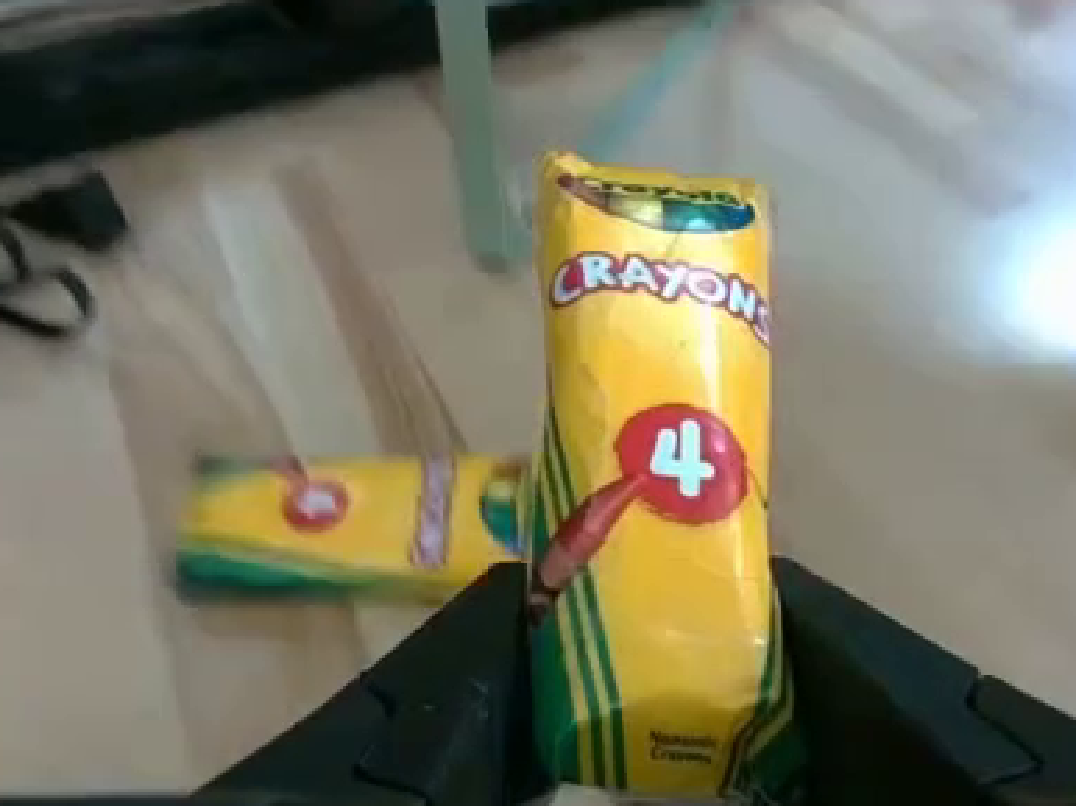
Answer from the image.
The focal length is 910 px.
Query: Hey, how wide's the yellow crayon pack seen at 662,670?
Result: About 2.6 centimetres
